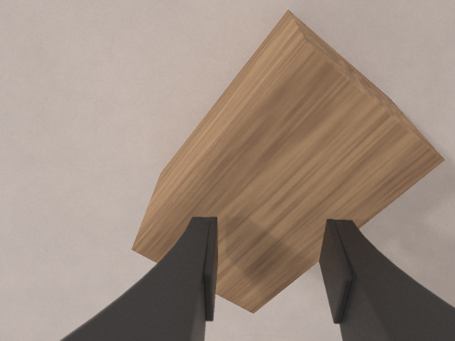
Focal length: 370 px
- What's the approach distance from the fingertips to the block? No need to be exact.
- 1 cm
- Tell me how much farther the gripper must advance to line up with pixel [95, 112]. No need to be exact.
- 6 cm
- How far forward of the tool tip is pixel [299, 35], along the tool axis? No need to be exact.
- 2 cm
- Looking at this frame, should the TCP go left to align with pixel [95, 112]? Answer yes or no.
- yes
